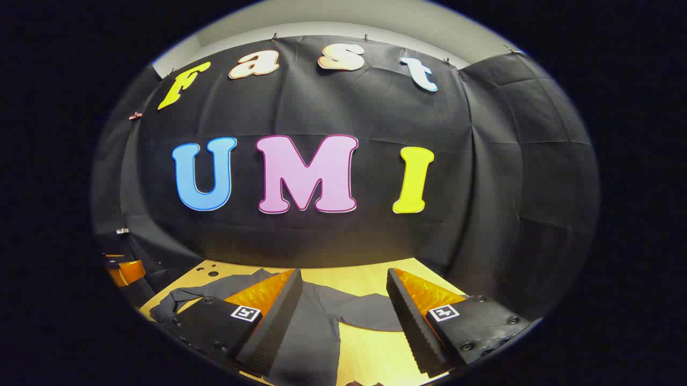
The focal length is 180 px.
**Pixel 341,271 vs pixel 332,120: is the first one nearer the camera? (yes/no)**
No

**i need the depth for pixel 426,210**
783 mm

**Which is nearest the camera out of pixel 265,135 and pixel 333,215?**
Pixel 265,135

